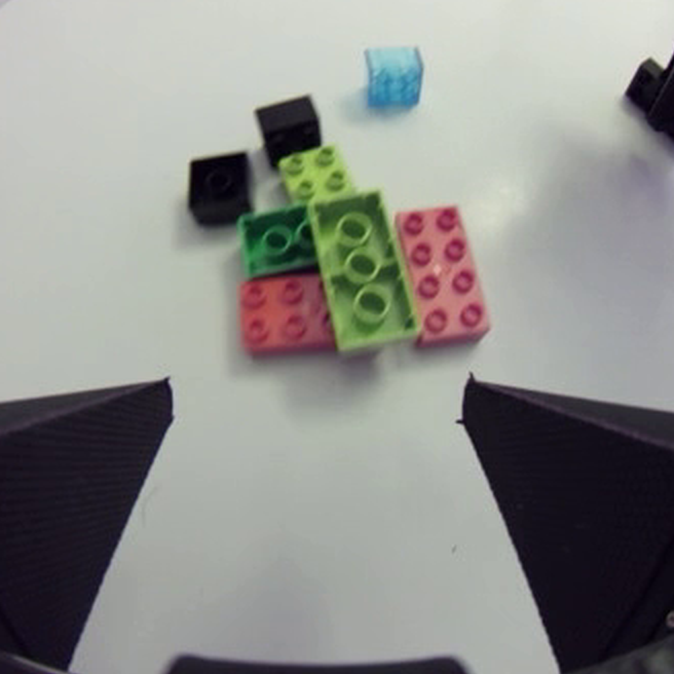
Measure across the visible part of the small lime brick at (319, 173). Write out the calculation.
True size ≈ 3.0 cm
Opposite edges: (284, 185), (343, 166)
Apparent size = sqrt((343 - 284)^2 + (185 - 166)^2) = 62 px
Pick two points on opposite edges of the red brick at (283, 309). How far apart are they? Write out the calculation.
True size ≈ 3.3 cm
Opposite edges: (279, 278), (289, 353)
Apparent size = sqrt((289 - 279)^2 + (353 - 278)^2) = 76 px
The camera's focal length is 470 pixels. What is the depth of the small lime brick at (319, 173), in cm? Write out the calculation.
Distance from the camera = focal length * true size / apparent size = 470 * 3.0 / 62 = 22.7 cm
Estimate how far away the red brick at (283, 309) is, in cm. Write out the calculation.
Distance from the camera = focal length * true size / apparent size = 470 * 3.3 / 76 = 20.4 cm
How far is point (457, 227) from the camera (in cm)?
21.0
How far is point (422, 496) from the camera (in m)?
0.181
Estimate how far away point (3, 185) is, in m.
0.274
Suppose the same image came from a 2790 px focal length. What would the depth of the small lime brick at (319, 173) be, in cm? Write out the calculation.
Distance from the camera = focal length * true size / apparent size = 2790 * 3.0 / 62 = 135.0 cm
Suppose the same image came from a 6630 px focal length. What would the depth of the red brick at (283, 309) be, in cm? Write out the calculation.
Distance from the camera = focal length * true size / apparent size = 6630 * 3.3 / 76 = 287.9 cm
